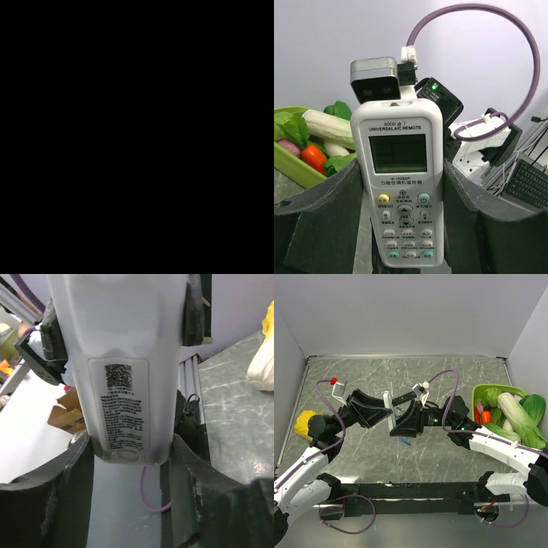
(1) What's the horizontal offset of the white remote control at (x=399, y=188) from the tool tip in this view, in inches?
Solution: Left by 0.1 inches
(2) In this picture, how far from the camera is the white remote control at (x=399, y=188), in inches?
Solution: 5.2 inches
